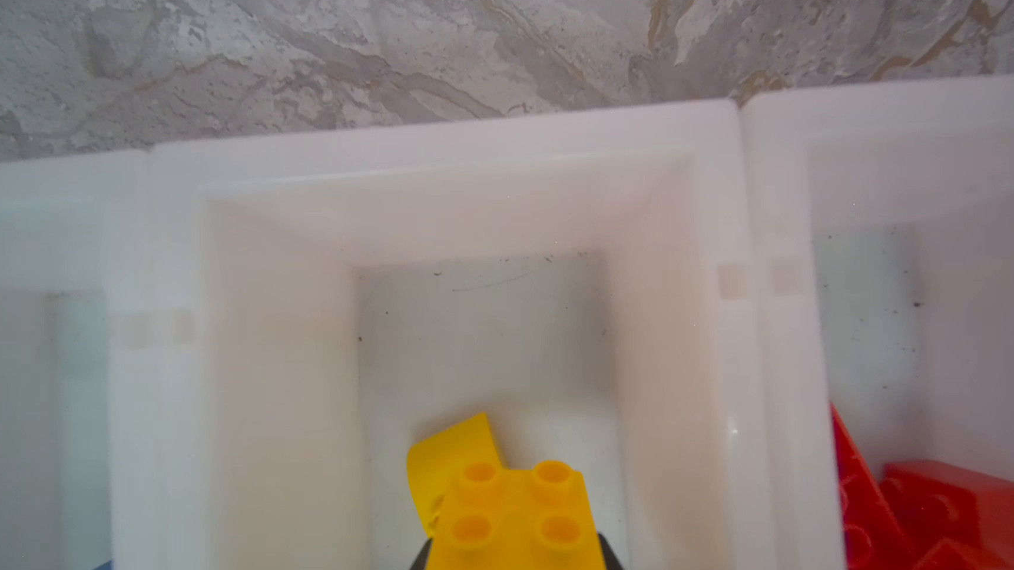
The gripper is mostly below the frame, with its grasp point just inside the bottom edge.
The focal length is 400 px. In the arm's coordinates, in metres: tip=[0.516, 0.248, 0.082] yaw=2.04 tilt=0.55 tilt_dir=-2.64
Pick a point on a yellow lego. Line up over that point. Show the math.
Yellow lego: pixel (514, 569)
Spot straight below the gripper: (510, 558)
Offset right in the image ~ 0.001 m
Offset up in the image ~ 0.009 m, after correcting for the viewing angle (in raw pixels, the point is below the landing spot)
Image right, in the arm's axes = (cos(yaw), sin(yaw)) = (cos(2.04), sin(2.04)) = (-0.452, 0.892)
Image up, in the arm's axes = (-sin(yaw), cos(yaw)) = (-0.892, -0.452)
Move = offset right * image right + offset up * image up = 0.001 * (-0.452, 0.892) + 0.009 * (-0.892, -0.452) = (-0.008, -0.003) m
Goal = tip + move = (0.516, 0.248) + (-0.008, -0.003) = (0.508, 0.245) m
Distance to move = sqrt((-0.008)**2 + (-0.003)**2) = 0.009 m
Lined up before the move (within 0.02 m)? 0.009 < 0.02, so yes
